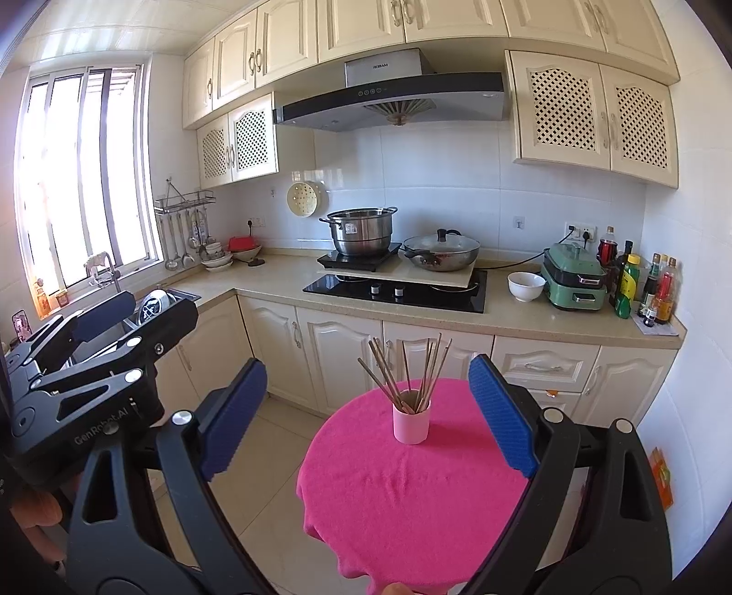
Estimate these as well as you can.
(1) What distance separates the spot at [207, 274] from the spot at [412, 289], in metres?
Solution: 1.302
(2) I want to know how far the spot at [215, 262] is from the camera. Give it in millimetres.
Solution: 1606
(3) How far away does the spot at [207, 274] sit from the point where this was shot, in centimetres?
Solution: 160.8
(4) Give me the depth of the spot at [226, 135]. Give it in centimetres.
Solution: 137.0
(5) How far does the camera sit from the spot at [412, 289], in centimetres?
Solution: 116.3
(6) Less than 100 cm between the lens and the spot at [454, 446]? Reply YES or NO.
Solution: YES
